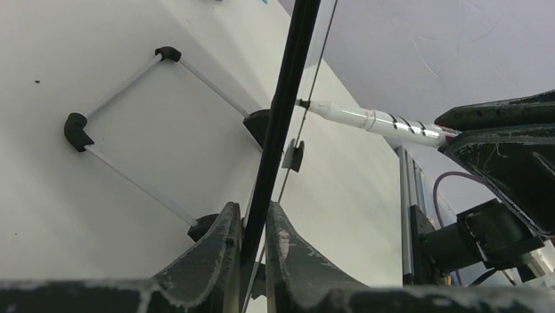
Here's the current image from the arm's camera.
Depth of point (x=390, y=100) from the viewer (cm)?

79.7 cm

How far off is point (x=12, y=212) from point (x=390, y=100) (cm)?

72.9 cm

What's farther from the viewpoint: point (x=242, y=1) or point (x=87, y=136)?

point (x=242, y=1)

